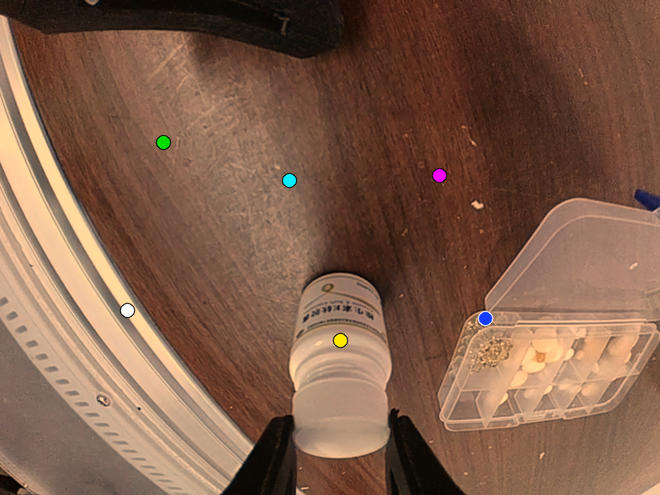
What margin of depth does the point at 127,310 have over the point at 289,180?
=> 2.6 cm behind.
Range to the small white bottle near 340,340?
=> 10.0 cm.
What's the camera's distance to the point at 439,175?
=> It's about 12.1 cm away.
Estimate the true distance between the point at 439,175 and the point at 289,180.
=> Around 5.4 cm.
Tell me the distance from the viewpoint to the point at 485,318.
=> Roughly 14.0 cm.
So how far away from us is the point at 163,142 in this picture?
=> Roughly 11.6 cm from the viewpoint.
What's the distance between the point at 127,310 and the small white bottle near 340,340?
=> About 11.5 cm apart.
